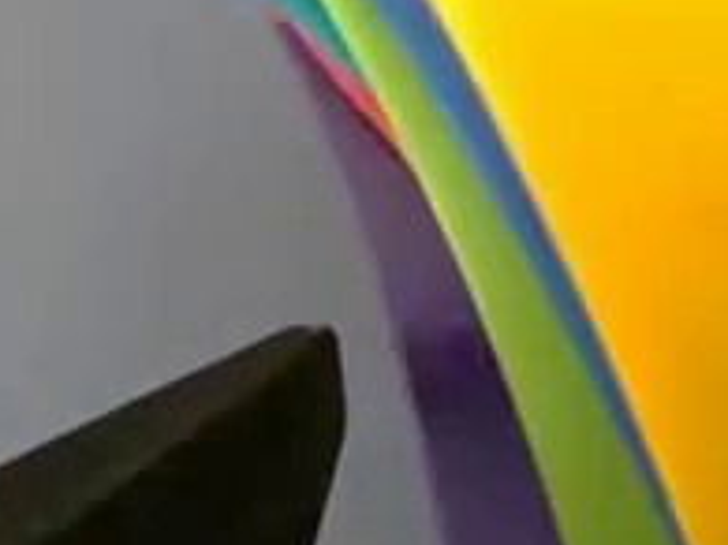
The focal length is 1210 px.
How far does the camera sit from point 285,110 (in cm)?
17.4

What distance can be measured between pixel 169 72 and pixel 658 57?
124mm

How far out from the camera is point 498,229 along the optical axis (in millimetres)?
81

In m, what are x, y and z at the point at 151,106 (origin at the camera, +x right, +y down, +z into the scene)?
(-0.029, -0.024, 0.186)

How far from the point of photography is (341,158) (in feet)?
0.553

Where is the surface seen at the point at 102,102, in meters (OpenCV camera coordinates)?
(-0.036, -0.025, 0.190)

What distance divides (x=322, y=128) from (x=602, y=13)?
0.332 ft

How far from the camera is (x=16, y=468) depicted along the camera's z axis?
8.5 cm

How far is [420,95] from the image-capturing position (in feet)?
0.273

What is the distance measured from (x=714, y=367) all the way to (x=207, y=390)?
0.041 m

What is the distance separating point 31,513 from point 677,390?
3.8 centimetres

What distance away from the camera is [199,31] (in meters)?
0.181

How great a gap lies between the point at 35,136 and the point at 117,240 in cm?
2.1

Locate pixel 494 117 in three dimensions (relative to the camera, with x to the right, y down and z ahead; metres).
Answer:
(0.008, -0.010, 0.075)

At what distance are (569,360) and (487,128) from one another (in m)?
0.016

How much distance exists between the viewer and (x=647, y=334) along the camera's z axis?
0.231ft

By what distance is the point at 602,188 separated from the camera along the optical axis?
0.071 metres

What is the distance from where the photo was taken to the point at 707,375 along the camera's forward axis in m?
0.069

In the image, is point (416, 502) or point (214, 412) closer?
point (214, 412)
